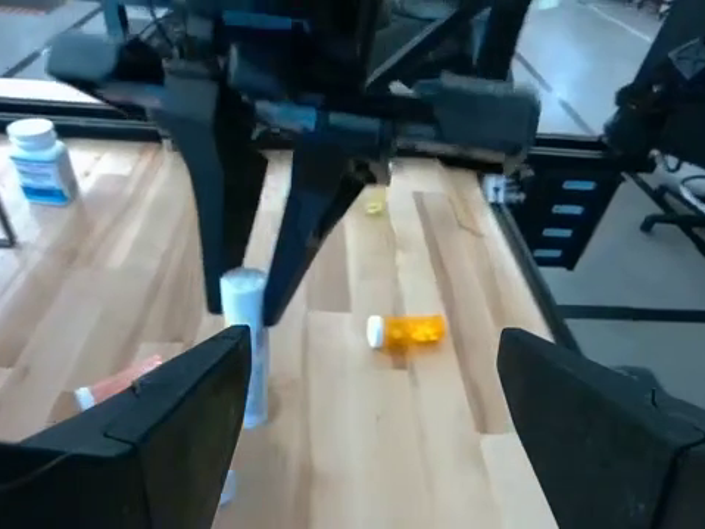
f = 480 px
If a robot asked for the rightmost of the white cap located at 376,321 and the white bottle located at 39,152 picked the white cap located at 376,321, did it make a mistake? No
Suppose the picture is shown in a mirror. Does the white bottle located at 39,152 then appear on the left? No
